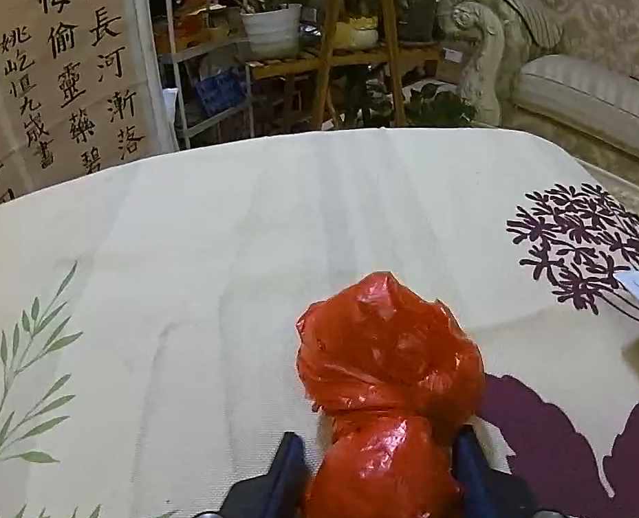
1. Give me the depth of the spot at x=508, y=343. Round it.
14 cm
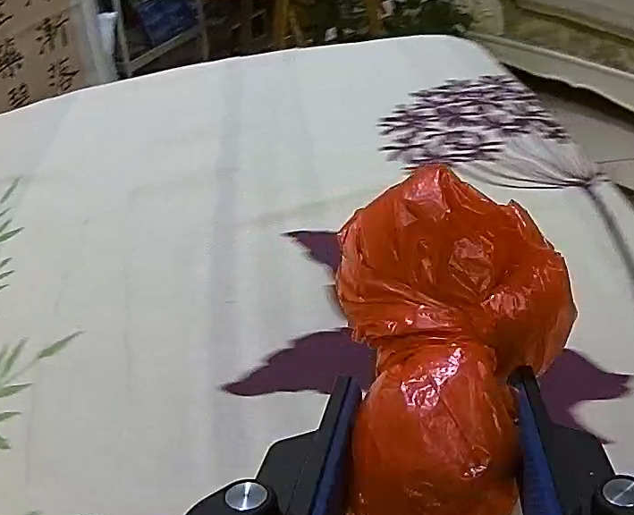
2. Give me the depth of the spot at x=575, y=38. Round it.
132 cm
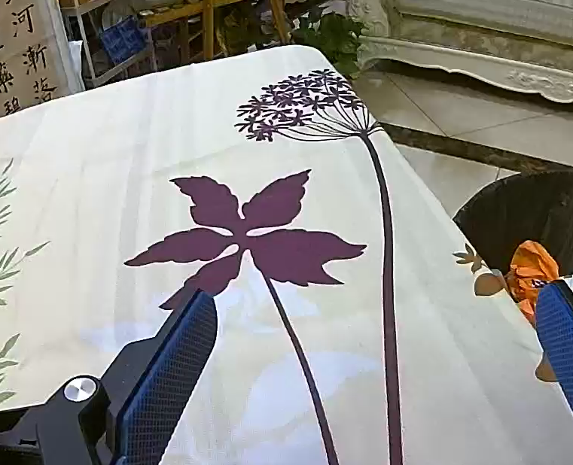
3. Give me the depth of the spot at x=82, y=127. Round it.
40 cm
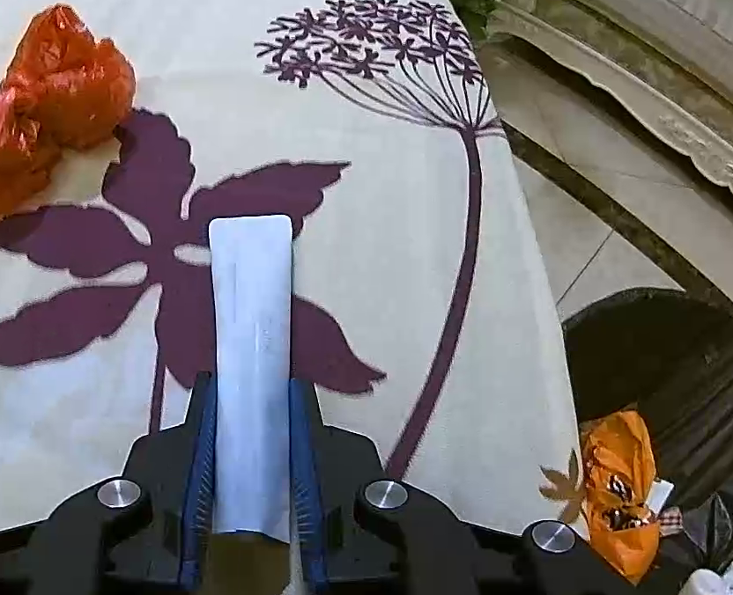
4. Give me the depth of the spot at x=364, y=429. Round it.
13 cm
